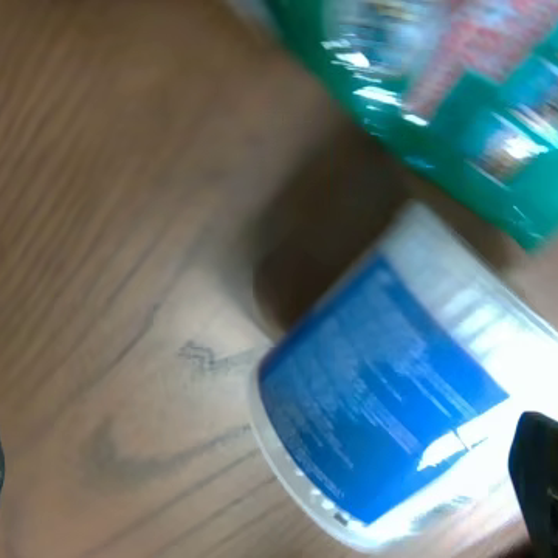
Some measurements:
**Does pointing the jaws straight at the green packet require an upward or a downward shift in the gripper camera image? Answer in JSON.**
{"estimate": "up"}

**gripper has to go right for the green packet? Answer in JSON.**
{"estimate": true}

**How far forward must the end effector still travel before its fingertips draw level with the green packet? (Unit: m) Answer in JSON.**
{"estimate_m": 0.08}

